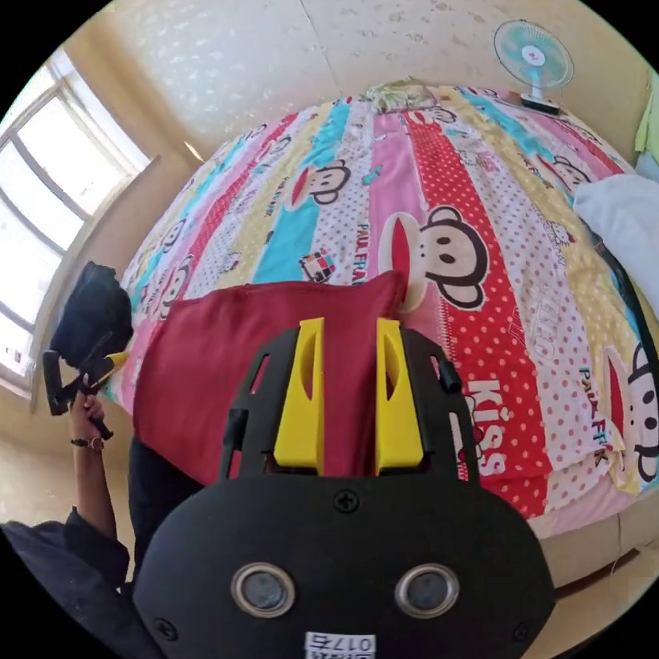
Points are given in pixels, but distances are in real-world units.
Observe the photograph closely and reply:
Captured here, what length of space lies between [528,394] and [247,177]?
1.035 m

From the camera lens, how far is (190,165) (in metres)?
1.411

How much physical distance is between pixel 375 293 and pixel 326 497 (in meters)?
0.295

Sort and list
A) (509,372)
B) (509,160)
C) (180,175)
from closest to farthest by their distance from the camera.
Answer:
(509,372), (509,160), (180,175)

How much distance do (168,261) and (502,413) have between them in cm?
101.4

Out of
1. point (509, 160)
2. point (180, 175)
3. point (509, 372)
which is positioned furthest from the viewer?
point (180, 175)

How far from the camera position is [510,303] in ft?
0.844

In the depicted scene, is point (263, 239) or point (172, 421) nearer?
point (172, 421)

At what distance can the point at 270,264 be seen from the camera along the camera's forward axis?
457mm

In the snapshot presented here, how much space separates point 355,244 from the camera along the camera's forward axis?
40.7cm

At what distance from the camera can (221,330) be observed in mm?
388

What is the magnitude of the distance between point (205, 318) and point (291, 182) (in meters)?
0.469

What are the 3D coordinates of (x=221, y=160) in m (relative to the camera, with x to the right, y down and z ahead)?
(-0.688, -1.041, 1.075)

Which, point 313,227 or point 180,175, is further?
point 180,175

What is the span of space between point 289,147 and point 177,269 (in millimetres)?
658

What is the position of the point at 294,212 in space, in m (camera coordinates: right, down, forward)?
(-0.090, -0.292, 0.516)

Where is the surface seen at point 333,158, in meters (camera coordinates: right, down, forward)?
(0.004, -0.532, 0.582)

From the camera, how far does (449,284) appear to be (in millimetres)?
301

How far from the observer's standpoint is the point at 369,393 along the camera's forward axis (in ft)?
0.829

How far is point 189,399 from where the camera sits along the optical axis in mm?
361

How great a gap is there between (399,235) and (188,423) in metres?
0.509

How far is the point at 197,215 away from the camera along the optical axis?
2.506ft

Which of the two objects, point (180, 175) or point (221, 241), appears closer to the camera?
point (221, 241)
